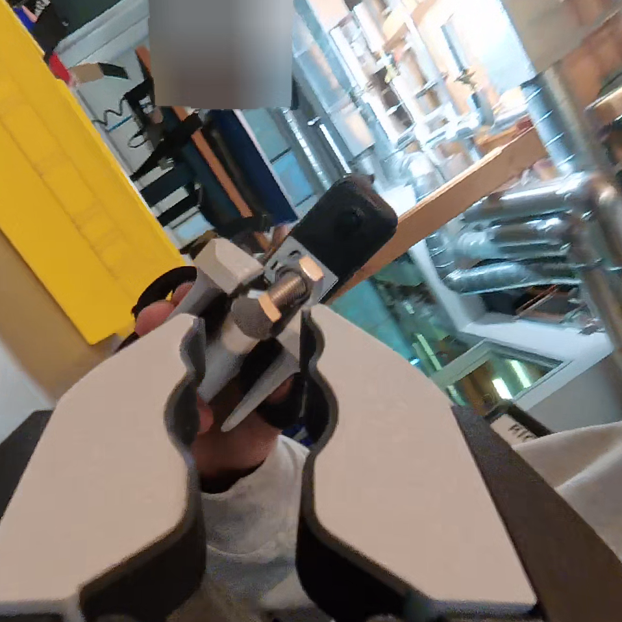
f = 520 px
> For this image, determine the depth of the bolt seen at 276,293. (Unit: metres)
Around 0.167 metres
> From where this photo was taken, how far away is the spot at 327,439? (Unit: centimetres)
Around 8.6 centimetres
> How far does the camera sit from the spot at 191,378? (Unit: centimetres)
Around 10.0 centimetres
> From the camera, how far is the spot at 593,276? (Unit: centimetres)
Around 288.4 centimetres
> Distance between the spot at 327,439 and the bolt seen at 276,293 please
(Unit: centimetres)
Around 8.7 centimetres
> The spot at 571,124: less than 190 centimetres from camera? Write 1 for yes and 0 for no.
0
